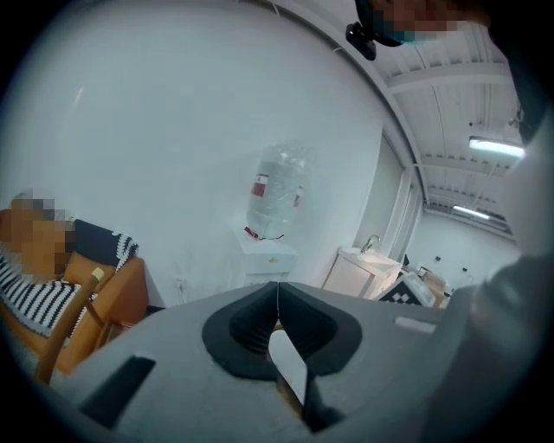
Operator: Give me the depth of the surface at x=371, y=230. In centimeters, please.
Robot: 177.5 cm.
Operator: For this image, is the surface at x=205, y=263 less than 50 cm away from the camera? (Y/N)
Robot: N.
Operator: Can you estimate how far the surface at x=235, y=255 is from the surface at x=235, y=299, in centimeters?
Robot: 56.9 cm.
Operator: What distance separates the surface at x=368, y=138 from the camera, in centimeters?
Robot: 108.2 cm.
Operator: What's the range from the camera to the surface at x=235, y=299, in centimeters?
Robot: 7.7 cm.
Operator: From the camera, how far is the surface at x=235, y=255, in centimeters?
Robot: 60.6 cm.
